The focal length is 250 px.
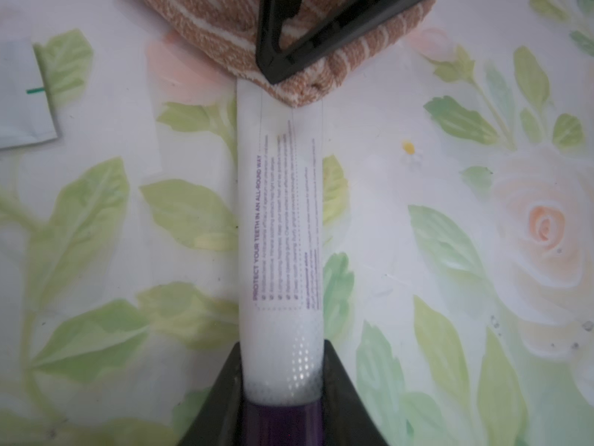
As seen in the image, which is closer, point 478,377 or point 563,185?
point 478,377

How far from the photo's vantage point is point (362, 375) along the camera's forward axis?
0.354 ft

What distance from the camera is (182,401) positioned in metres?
0.090

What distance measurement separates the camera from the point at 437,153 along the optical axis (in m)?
0.148

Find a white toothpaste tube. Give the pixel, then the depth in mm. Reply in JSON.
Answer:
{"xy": [278, 231], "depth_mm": 102}

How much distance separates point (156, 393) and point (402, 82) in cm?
19.2

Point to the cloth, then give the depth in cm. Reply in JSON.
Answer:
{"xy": [302, 70], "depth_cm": 11.8}

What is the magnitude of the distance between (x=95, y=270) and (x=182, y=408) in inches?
2.30

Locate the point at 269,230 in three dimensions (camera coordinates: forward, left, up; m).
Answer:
(0.102, 0.012, -0.003)

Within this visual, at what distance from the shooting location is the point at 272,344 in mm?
81

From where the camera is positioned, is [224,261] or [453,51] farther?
[453,51]

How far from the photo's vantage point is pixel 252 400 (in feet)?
0.245

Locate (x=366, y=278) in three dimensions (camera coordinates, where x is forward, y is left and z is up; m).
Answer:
(0.119, -0.032, -0.024)

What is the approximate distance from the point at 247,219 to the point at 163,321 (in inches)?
1.93

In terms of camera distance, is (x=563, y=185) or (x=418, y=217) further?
(x=563, y=185)

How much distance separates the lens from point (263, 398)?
75mm

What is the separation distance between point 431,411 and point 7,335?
6.53 inches

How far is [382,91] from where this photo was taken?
150 mm

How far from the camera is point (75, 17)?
11.5 centimetres
